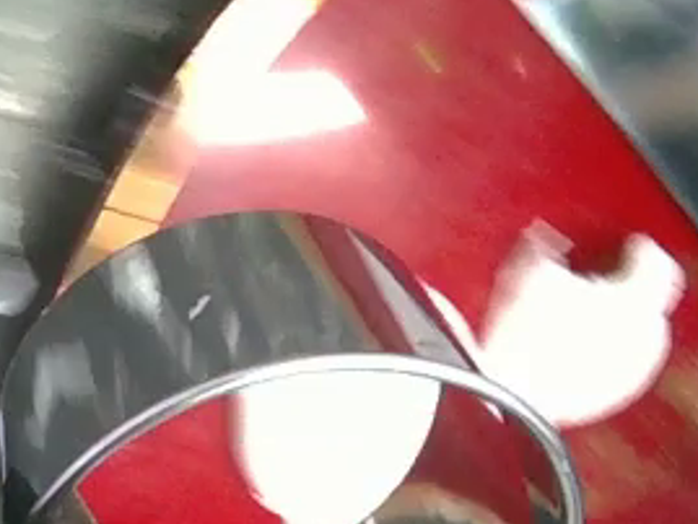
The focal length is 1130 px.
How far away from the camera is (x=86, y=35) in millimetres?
201

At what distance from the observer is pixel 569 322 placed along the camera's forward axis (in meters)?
0.28

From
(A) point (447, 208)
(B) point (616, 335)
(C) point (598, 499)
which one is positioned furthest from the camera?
(C) point (598, 499)

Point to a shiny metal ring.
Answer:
(302,455)

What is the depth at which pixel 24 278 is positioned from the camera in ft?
0.71

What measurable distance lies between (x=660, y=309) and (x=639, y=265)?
0.01 m

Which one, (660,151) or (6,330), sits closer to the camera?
(6,330)

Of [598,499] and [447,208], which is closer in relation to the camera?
[447,208]

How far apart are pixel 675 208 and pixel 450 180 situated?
5.9 centimetres

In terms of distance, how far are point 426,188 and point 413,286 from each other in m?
0.09

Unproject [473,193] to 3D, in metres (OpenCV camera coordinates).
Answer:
(0.024, -0.014, 0.249)

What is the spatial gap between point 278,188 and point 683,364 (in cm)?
12.4

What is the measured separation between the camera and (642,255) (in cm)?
27.8

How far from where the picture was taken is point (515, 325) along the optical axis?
26.8cm

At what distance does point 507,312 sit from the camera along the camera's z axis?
0.27 metres

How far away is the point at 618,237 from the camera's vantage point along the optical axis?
0.27 metres

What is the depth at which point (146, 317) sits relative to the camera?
13.3cm

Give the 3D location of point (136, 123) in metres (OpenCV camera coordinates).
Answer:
(-0.040, -0.026, 0.212)
